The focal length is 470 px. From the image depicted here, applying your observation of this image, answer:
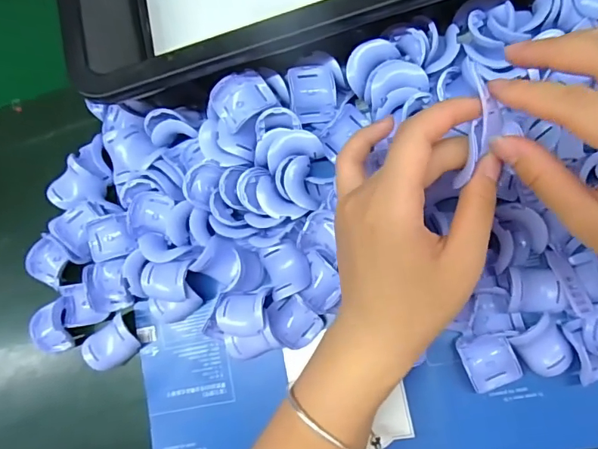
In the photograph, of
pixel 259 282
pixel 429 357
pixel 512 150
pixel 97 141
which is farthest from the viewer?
pixel 97 141

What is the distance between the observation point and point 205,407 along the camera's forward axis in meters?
0.344

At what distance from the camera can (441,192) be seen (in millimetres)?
228

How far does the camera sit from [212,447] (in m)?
0.341

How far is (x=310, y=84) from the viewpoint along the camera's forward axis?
32.0cm

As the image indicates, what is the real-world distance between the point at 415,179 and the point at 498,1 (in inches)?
6.53

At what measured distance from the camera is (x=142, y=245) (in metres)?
0.339

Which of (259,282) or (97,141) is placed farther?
(97,141)

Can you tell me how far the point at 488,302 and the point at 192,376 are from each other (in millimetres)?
215

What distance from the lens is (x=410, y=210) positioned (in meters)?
0.200

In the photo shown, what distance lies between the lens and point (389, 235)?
203mm

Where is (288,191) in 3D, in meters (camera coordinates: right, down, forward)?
(-0.006, -0.021, 0.307)

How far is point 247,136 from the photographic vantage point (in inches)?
12.56

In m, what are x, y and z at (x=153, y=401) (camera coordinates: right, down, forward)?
(-0.105, 0.129, 0.353)

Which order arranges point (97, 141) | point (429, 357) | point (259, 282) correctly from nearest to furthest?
point (429, 357), point (259, 282), point (97, 141)

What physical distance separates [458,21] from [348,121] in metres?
0.094

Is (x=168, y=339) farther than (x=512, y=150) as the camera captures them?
Yes

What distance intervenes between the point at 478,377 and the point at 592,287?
0.089 metres

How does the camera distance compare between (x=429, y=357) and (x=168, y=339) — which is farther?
(x=168, y=339)

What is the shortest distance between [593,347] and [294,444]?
187mm

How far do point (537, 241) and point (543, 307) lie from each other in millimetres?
40

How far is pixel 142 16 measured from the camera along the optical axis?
0.383m

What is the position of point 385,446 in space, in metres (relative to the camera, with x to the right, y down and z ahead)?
(0.057, 0.146, 0.302)
